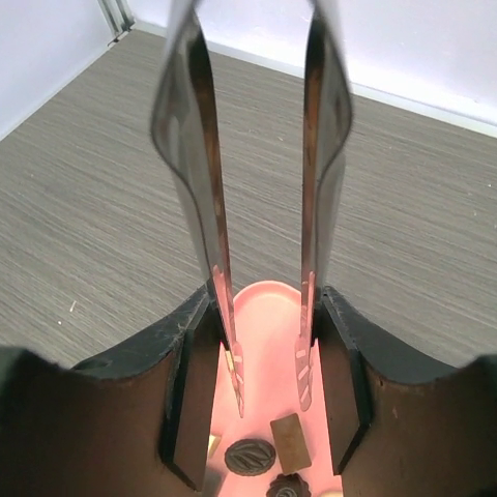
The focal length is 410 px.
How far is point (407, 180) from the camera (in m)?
0.41
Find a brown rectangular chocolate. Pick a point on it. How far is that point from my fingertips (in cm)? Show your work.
Where the fingertips would meet: at (269, 297), depth ≈ 14.9 cm
Brown rectangular chocolate: at (286, 429), depth ≈ 28.7 cm
Ahead = object depth - fingertip depth = 28.7 - 14.9 = 13.8 cm
Right of the fingertips ≈ 0.9 cm
Down from the fingertips ≈ 11.1 cm
Distance = sqrt(ahead^2 + right^2 + down^2) = sqrt(13.8^2 + 0.9^2 + 11.1^2) = 17.7 cm
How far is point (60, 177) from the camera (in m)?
0.45
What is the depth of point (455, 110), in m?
0.46
